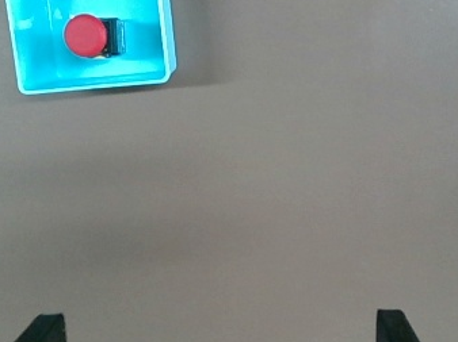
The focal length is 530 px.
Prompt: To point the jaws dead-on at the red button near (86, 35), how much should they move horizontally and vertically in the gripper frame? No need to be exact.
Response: It's 144 mm left and 116 mm up.

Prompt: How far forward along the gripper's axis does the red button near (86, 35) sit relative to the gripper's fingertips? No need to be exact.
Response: Something like 315 mm.

